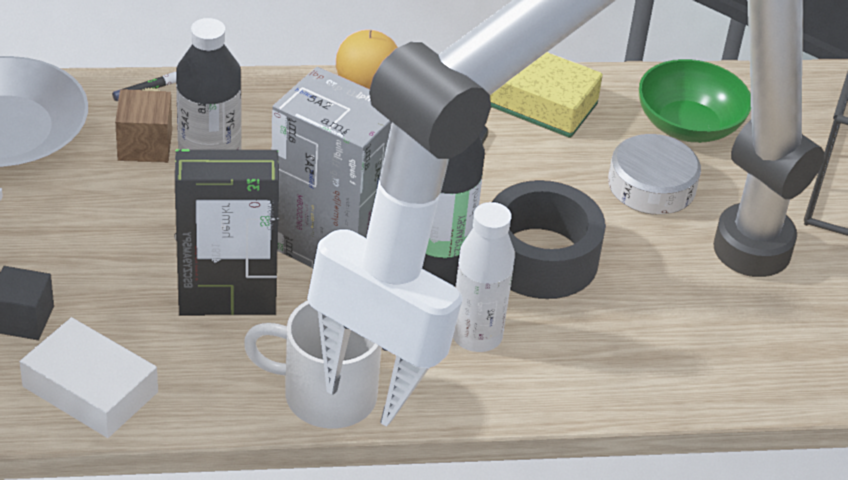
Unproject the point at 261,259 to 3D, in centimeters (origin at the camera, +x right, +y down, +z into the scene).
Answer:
(-13.8, 1.7, 156.4)

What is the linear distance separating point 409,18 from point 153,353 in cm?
179.6

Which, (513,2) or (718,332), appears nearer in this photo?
(513,2)

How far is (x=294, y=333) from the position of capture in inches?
59.91

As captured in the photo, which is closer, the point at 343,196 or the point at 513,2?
the point at 513,2

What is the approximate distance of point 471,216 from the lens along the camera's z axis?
1604 mm

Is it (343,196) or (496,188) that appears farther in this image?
(496,188)

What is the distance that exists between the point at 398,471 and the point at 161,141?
92.6 cm

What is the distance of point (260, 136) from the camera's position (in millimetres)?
1786

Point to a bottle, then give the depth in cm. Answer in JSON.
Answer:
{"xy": [484, 279], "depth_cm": 153.8}

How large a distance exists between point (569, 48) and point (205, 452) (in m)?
1.88

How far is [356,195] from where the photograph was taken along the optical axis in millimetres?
1568

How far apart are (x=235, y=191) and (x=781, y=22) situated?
1.507ft

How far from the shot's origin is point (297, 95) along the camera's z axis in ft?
5.15

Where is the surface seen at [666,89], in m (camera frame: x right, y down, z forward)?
(0.245, -0.152, 1.863)

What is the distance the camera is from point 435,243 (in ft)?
5.29

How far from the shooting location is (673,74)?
186.5cm

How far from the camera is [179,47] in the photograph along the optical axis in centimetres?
317.9
